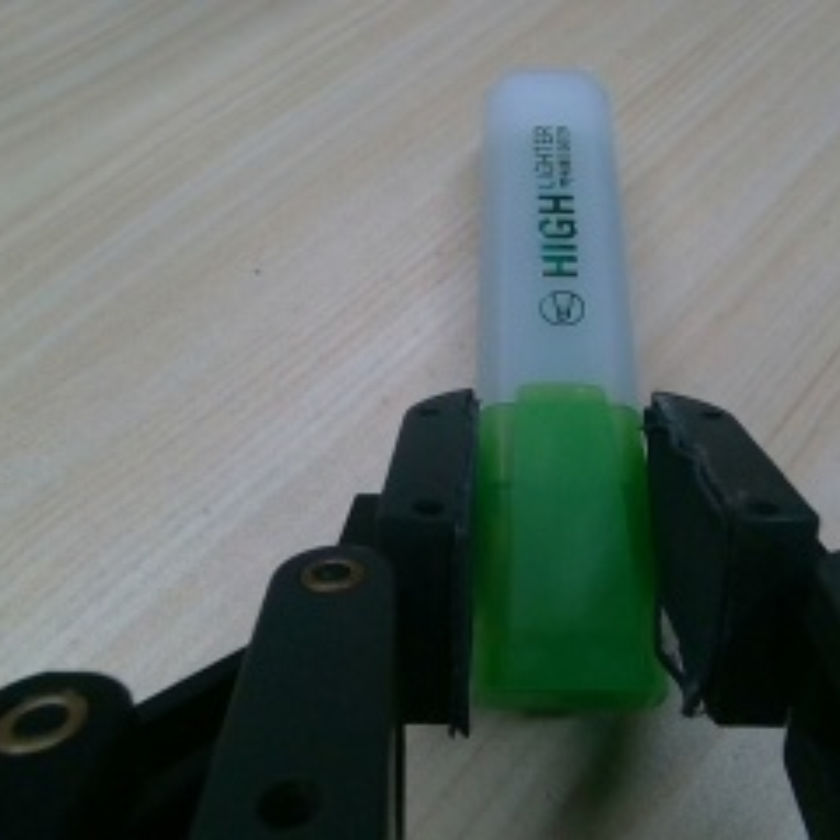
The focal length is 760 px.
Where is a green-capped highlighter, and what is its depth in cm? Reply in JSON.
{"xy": [565, 568], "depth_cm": 8.7}
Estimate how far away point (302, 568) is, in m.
0.072
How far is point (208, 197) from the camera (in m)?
0.164
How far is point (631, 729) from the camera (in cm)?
10.4
